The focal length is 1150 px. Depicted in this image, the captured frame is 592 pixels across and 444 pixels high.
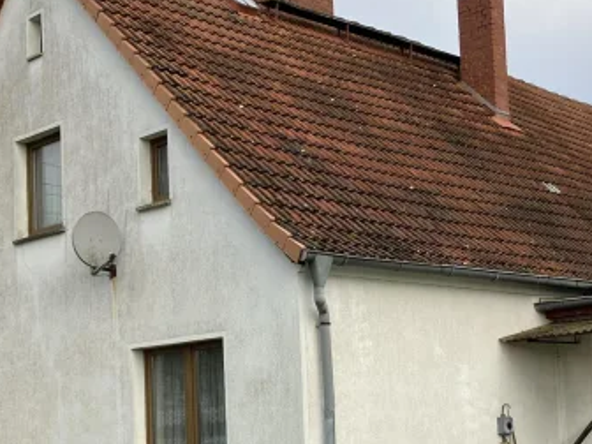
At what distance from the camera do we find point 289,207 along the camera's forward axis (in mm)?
11350

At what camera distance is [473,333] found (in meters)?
12.5

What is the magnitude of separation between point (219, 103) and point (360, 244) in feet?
8.33

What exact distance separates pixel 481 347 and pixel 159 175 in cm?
401

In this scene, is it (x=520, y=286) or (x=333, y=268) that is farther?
(x=520, y=286)

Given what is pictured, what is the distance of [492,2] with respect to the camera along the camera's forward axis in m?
18.8

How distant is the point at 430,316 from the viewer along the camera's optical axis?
39.5 ft

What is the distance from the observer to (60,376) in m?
13.7

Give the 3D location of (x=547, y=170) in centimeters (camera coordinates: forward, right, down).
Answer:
(1689, 368, -76)

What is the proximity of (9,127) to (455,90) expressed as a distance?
22.2 ft

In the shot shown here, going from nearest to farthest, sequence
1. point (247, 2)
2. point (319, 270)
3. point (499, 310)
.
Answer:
point (319, 270), point (499, 310), point (247, 2)

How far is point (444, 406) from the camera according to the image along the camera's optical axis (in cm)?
1197

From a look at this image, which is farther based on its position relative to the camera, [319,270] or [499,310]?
[499,310]

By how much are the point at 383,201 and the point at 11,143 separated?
509 centimetres

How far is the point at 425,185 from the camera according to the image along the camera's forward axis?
13.7 metres

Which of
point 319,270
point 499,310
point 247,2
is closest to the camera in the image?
point 319,270

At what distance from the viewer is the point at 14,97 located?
14.9 meters

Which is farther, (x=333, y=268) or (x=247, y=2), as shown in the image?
(x=247, y=2)

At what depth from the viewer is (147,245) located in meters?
12.6

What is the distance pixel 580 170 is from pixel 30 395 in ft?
29.6

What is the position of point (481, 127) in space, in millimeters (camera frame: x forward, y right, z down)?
(16995, 2727, -1374)

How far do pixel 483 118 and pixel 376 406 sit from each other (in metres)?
7.33

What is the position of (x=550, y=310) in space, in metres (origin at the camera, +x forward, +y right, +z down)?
(13.34, 2.98, 1.03)
